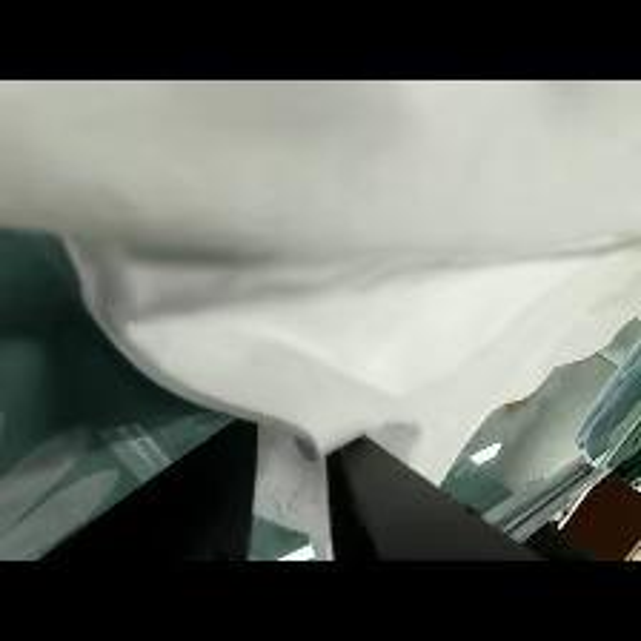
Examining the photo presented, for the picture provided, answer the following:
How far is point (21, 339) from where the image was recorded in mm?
109
